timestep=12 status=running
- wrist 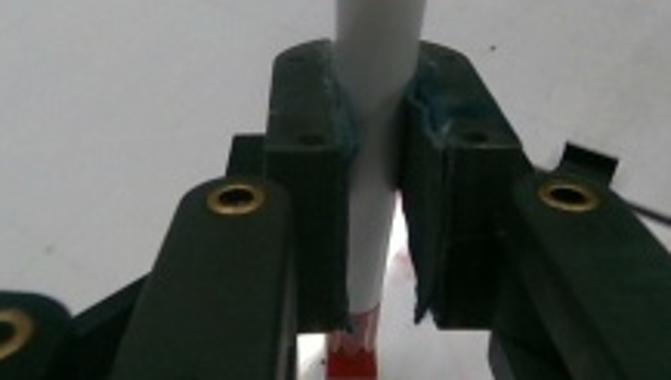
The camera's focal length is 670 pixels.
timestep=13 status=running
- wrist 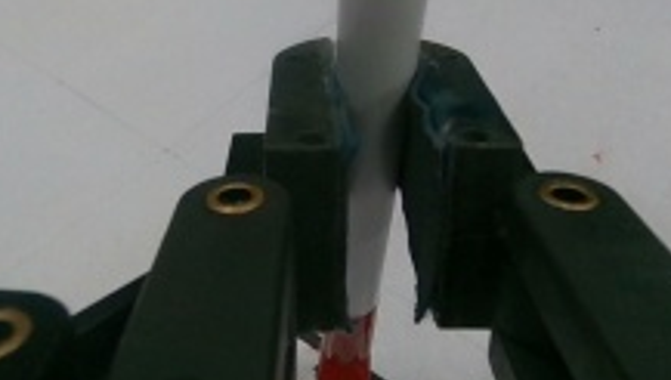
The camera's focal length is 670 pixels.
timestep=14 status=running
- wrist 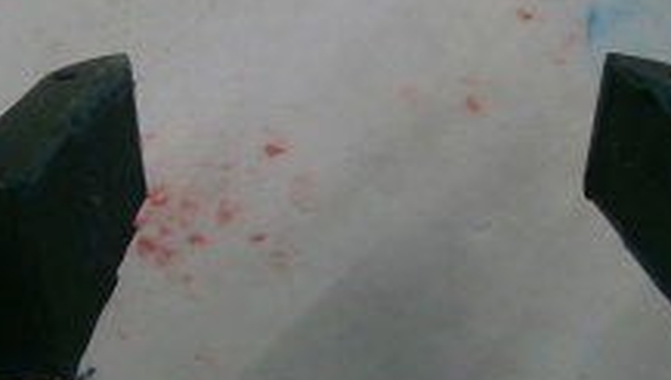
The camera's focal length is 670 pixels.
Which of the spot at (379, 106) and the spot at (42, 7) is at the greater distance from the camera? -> the spot at (42, 7)
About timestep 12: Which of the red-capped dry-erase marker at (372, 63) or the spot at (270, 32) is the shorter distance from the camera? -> the red-capped dry-erase marker at (372, 63)
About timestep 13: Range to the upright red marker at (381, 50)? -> approx. 9.1 cm
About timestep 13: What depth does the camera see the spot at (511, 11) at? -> approx. 27.4 cm
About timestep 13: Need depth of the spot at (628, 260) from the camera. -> approx. 6.7 cm
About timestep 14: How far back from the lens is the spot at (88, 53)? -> approx. 16.9 cm
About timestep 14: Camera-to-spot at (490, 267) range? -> approx. 13.5 cm
